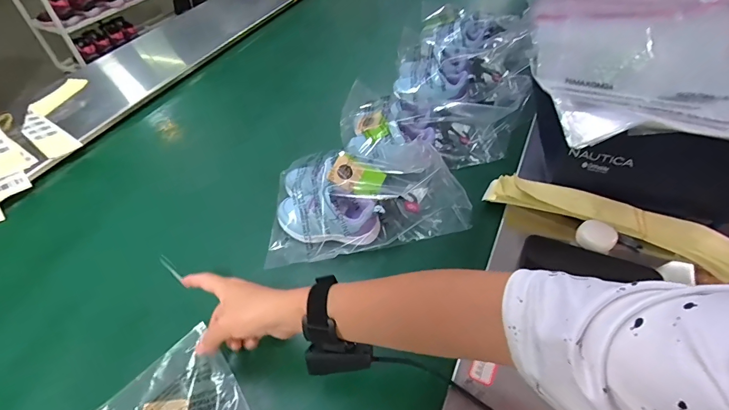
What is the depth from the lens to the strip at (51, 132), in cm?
79.7
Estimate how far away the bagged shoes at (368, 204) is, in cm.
59.9
